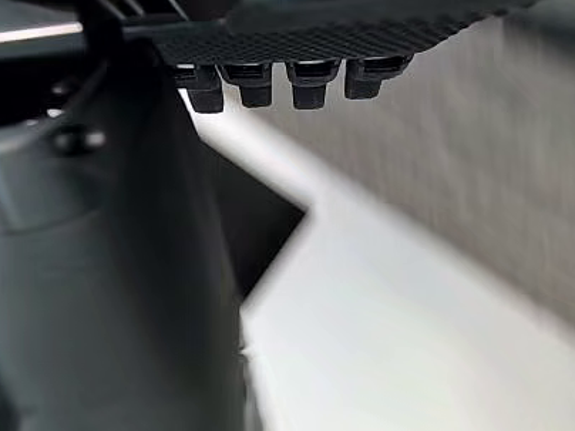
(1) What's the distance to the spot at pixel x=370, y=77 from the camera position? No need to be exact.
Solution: 11 centimetres
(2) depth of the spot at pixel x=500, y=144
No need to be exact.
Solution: 53 centimetres
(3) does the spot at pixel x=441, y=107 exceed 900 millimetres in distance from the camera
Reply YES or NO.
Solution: NO
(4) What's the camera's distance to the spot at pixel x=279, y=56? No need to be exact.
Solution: 8 centimetres
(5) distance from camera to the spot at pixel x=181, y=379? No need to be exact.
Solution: 6 centimetres
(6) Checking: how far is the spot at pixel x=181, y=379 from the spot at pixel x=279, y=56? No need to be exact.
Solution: 6 centimetres
